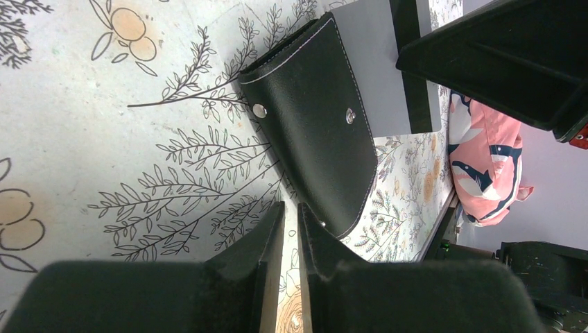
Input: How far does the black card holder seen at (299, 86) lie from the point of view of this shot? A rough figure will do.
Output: 13 centimeters
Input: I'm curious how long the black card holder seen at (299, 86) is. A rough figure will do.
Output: 10 centimeters
